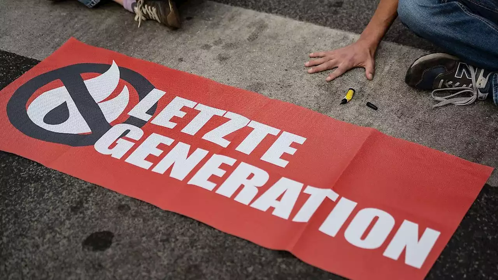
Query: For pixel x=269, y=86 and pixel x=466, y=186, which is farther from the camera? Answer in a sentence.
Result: It would be pixel x=269, y=86.
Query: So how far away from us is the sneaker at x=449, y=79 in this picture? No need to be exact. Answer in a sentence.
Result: That's 200cm.
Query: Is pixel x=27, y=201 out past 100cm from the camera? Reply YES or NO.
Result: YES.
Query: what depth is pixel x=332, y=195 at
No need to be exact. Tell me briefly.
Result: 176cm.
